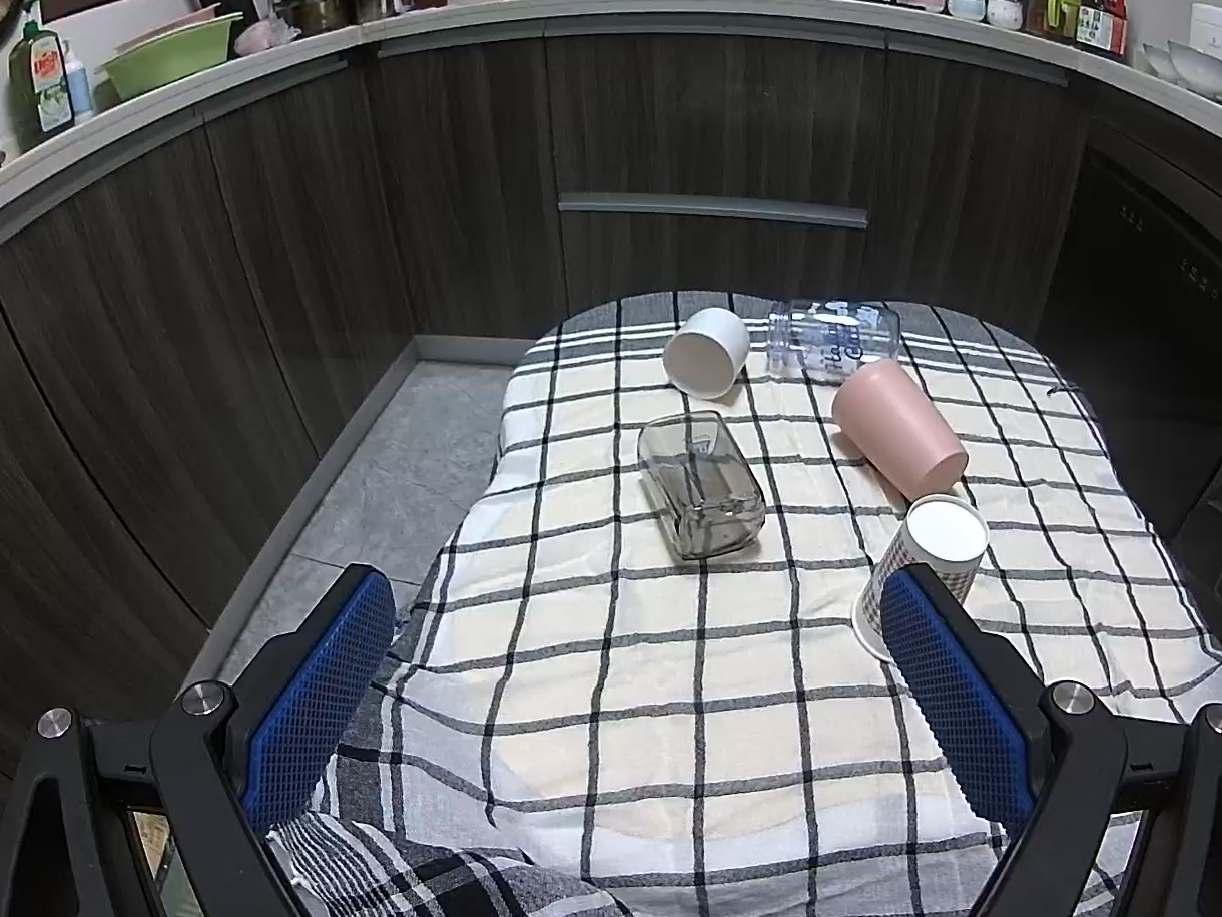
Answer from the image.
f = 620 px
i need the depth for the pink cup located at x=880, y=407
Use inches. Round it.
I'd estimate 18 in.
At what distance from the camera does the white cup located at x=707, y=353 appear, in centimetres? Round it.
About 53 cm from the camera.
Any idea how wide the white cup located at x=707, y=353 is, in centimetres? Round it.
My estimate is 6 cm.
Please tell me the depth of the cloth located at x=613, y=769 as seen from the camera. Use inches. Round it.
Its depth is about 12 in.
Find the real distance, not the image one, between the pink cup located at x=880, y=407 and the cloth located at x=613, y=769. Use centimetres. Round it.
Around 33 cm, point to point.
